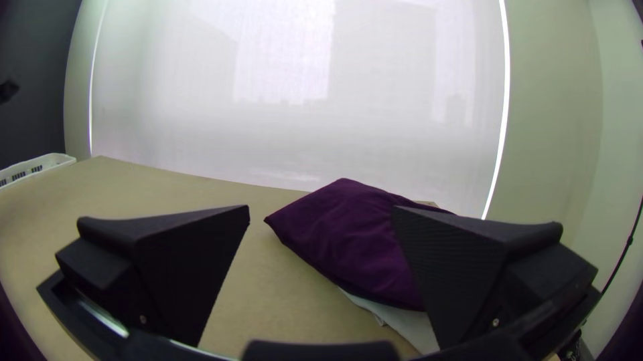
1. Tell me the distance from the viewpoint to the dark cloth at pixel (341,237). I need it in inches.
About 10.4in.
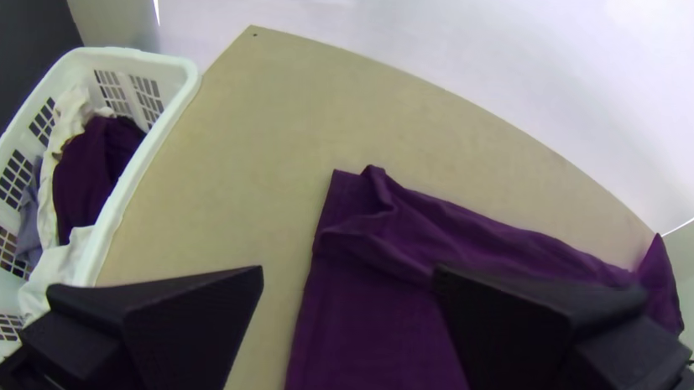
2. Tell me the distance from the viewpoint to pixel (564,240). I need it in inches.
About 14.1in.
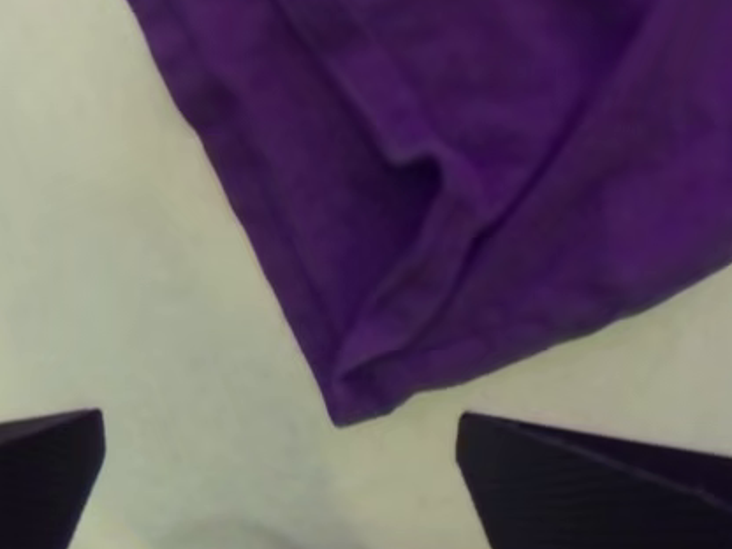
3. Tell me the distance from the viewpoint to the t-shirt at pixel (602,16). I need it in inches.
About 6.4in.
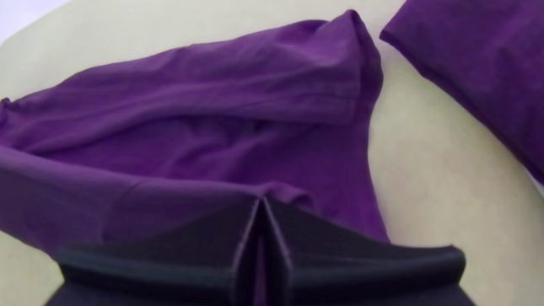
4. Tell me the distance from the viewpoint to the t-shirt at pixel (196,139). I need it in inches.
About 9.2in.
